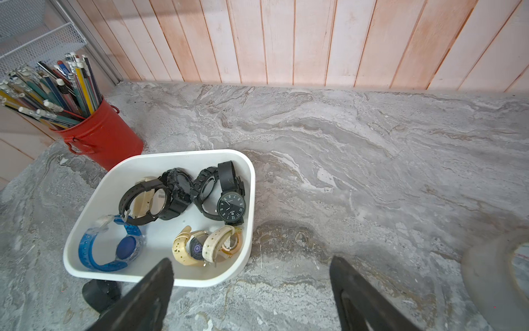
Q1. Nearer to the end effector: the blue watch seen at 126,247 or the red pencil cup seen at 106,143?
A1. the blue watch

